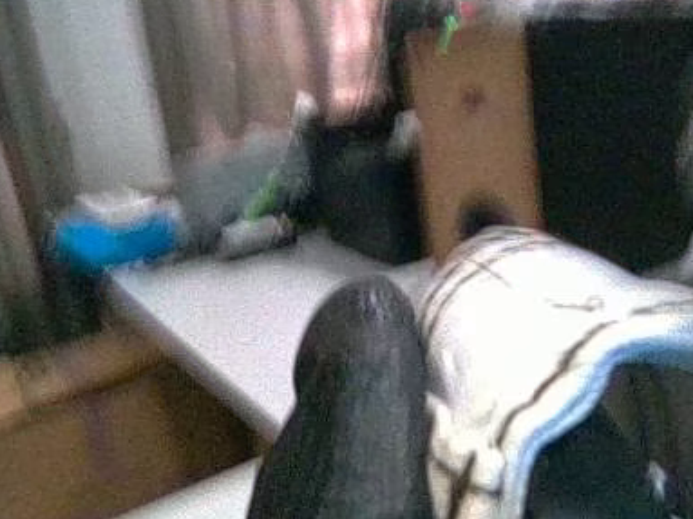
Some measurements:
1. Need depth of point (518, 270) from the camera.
Somewhere near 3.3in.
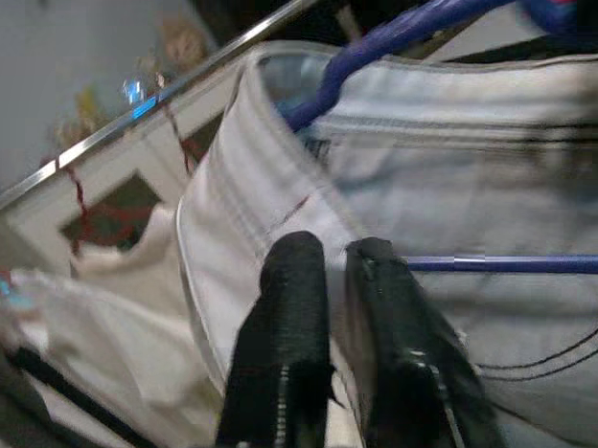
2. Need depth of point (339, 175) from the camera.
Somewhere near 5.6in.
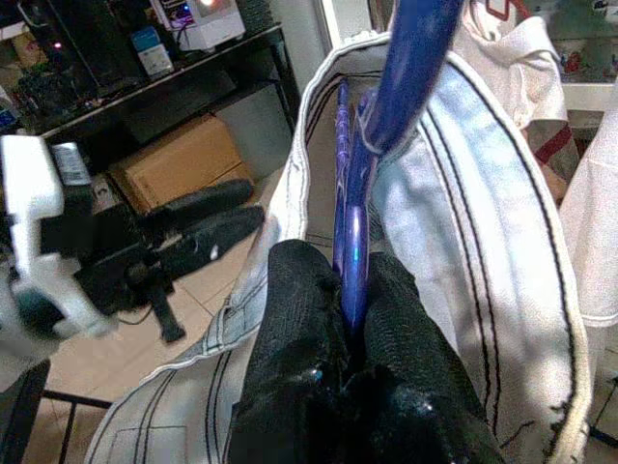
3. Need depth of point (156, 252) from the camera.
Somewhere near 9.0in.
